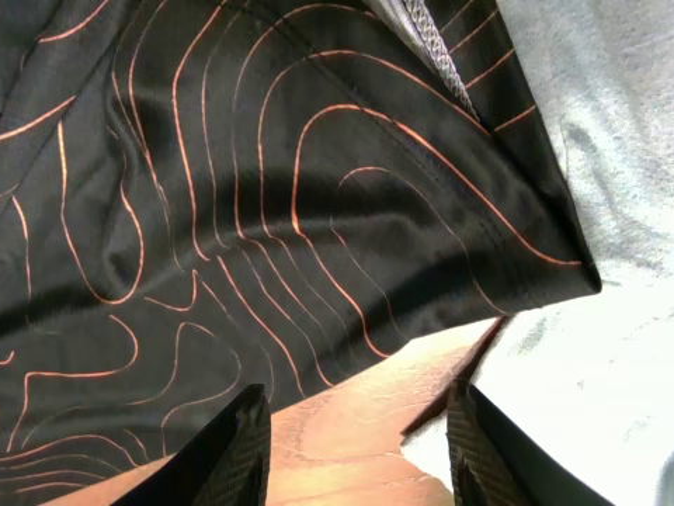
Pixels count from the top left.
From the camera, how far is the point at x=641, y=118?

10.4 cm.

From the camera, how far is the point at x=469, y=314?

14.4 cm.

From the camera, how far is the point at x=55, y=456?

24.4 cm.

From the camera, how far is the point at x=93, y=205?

15.5 cm.

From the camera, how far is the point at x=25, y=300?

18.2 cm.

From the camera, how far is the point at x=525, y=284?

13.4 cm.

